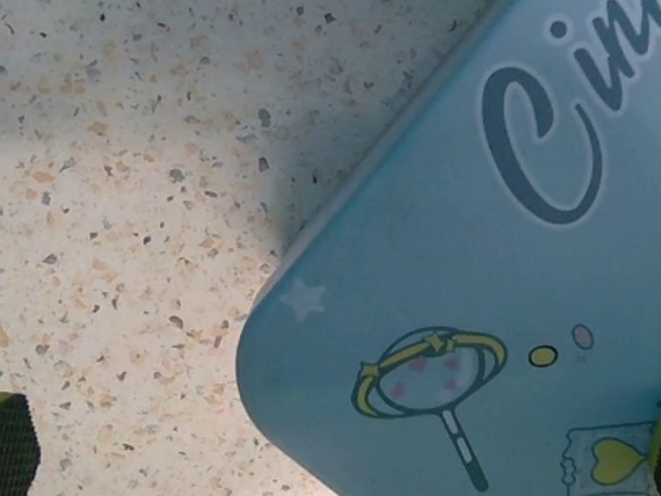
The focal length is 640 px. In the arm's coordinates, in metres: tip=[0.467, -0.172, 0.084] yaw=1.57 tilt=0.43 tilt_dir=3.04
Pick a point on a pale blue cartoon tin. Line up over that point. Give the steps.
Pale blue cartoon tin: at (601, 227)
Going straight down, the gripper lands at: (335, 387)
Error right in the image ≈ 0.044 m
Error up in the image ≈ 0.028 m
Image right, in the arm's axes = (cos(yaw), sin(yaw)) = (cos(1.57), sin(1.57)) = (0.001, 1.000)
Image up, in the arm's axes = (-sin(yaw), cos(yaw)) = (-1.000, 0.001)
Move = error right * image right + error up * image up = 0.044 * (0.001, 1.000) + 0.028 * (-1.000, 0.001) = (-0.028, 0.044) m
New position = tip + move = (0.467, -0.172) + (-0.028, 0.044) = (0.439, -0.128) m
Distance to move = sqrt((-0.028)^2 + 0.044^2) = 0.052 m
Already lined up (within 0.02 m)? 0.052 >= 0.02, so no
